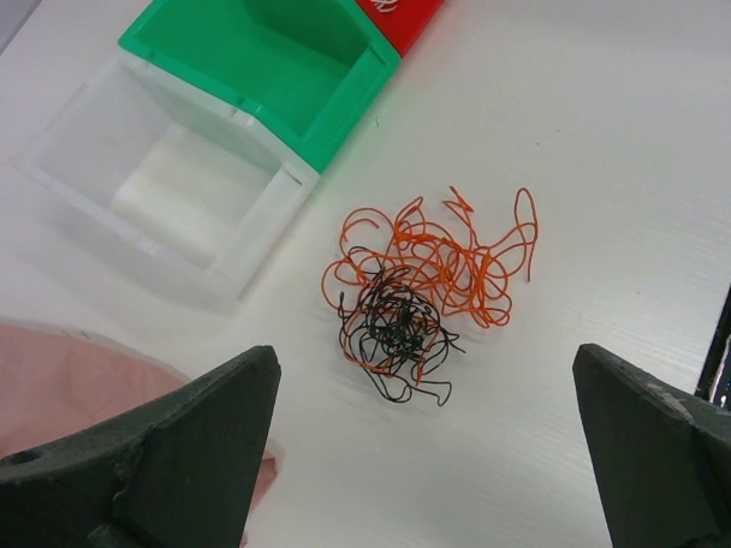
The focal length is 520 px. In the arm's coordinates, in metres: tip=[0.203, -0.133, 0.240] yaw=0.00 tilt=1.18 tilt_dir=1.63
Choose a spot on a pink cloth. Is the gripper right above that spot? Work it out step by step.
Pink cloth: pixel (17, 385)
Where the gripper would land: (476, 410)
Error right in the picture ≈ -0.323 m
Error up in the picture ≈ 0.020 m
Picture right, in the arm's axes = (cos(yaw), sin(yaw)) = (cos(0.00), sin(0.00)) = (1.000, 0.000)
Picture up, in the arm's axes = (-sin(yaw), cos(yaw)) = (0.000, 1.000)
Move = error right * picture right + error up * picture up = -0.323 * (1.000, 0.000) + 0.020 * (0.000, 1.000) = (-0.323, 0.020) m
New position = tip + move = (0.203, -0.133) + (-0.323, 0.020) = (-0.120, -0.113) m
Length of the move = sqrt((-0.323)^2 + 0.020^2) = 0.324 m
Lined up (within 0.02 m)? 0.324 >= 0.02, so no
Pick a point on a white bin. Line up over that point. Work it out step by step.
White bin: pixel (159, 159)
Where the gripper would land: (476, 410)
Error right in the picture ≈ -0.272 m
Error up in the picture ≈ 0.221 m
Picture right, in the arm's axes = (cos(yaw), sin(yaw)) = (cos(0.00), sin(0.00)) = (1.000, 0.000)
Picture up, in the arm's axes = (-sin(yaw), cos(yaw)) = (0.000, 1.000)
Move = error right * picture right + error up * picture up = -0.272 * (1.000, 0.000) + 0.221 * (0.000, 1.000) = (-0.272, 0.221) m
New position = tip + move = (0.203, -0.133) + (-0.272, 0.221) = (-0.069, 0.088) m
Length of the move = sqrt((-0.272)^2 + 0.221^2) = 0.350 m
Lined up before moving (within 0.02 m)? 0.350 >= 0.02, so no
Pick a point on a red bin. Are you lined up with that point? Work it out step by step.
Red bin: pixel (396, 27)
Where the gripper would land: (476, 410)
Error right in the picture ≈ -0.052 m
Error up in the picture ≈ 0.302 m
Picture right, in the arm's axes = (cos(yaw), sin(yaw)) = (cos(0.00), sin(0.00)) = (1.000, 0.000)
Picture up, in the arm's axes = (-sin(yaw), cos(yaw)) = (0.000, 1.000)
Move = error right * picture right + error up * picture up = -0.052 * (1.000, 0.000) + 0.302 * (0.000, 1.000) = (-0.052, 0.302) m
New position = tip + move = (0.203, -0.133) + (-0.052, 0.302) = (0.151, 0.169) m
Length of the move = sqrt((-0.052)^2 + 0.302^2) = 0.306 m
Lined up (within 0.02 m)? 0.306 >= 0.02, so no
